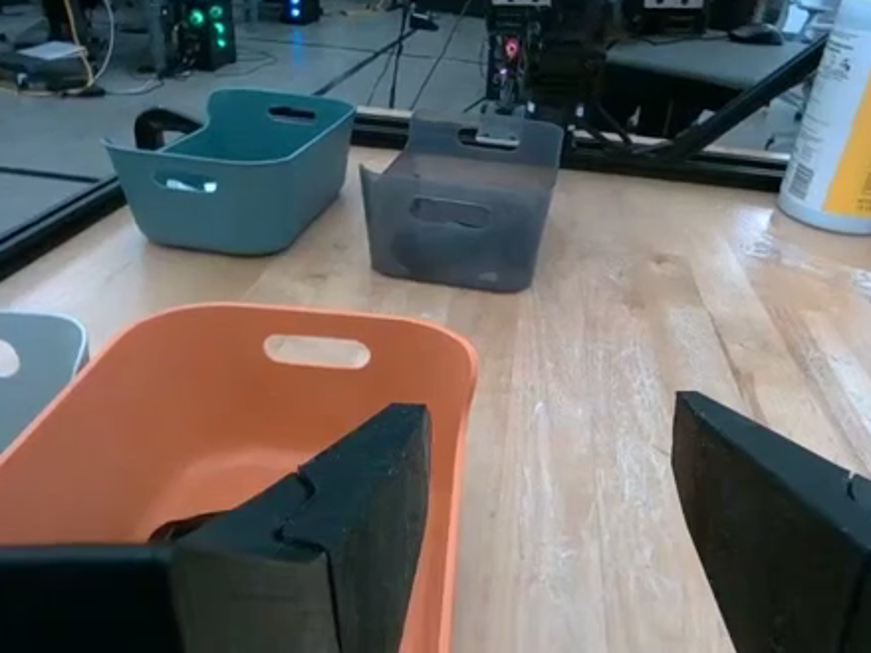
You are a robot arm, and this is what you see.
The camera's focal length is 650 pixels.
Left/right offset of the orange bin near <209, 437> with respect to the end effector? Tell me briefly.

I'd say 0.142 m to the left.

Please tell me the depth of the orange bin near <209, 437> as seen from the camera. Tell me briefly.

0.300 m from the camera.

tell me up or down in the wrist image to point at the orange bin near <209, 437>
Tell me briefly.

Should be down.

